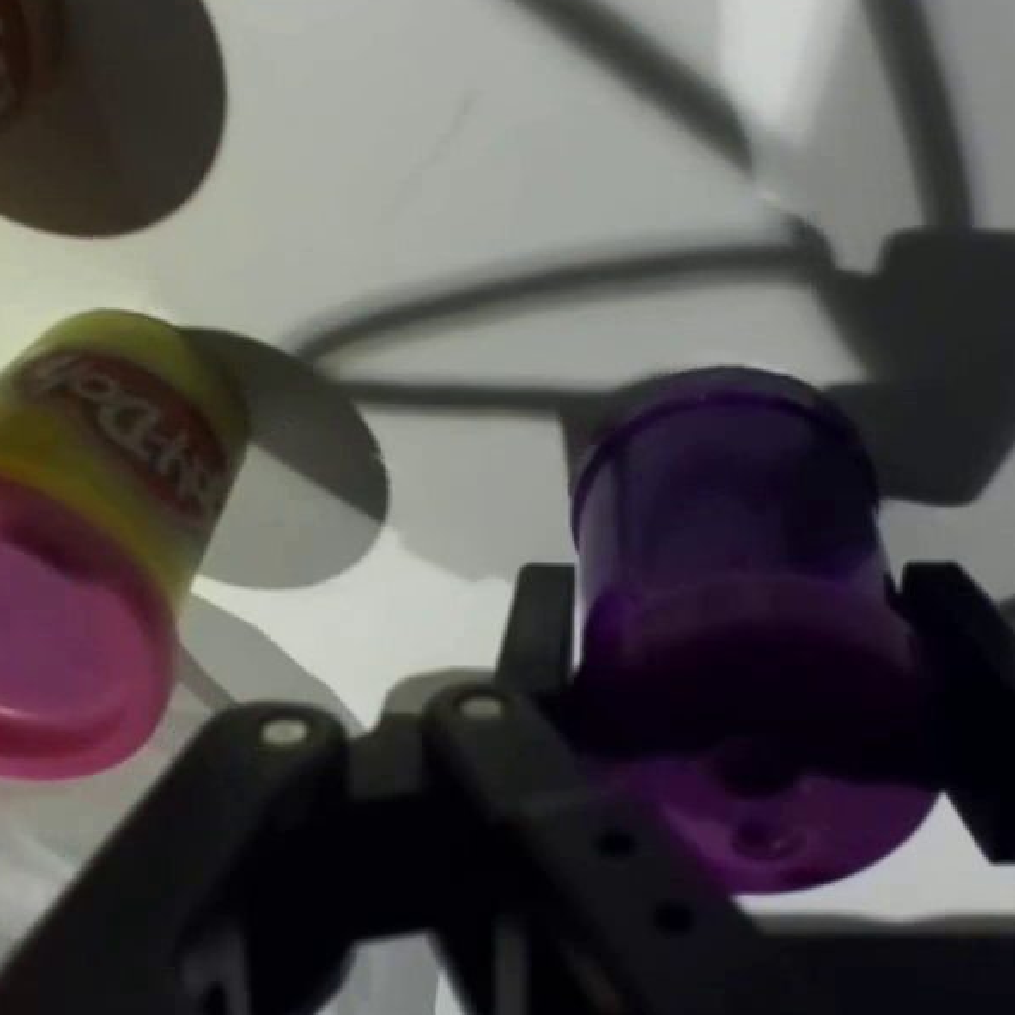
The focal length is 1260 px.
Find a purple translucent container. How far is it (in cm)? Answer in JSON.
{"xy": [753, 675], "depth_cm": 14.3}
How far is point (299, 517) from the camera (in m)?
0.215
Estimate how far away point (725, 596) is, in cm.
14.5
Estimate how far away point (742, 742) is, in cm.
14.5
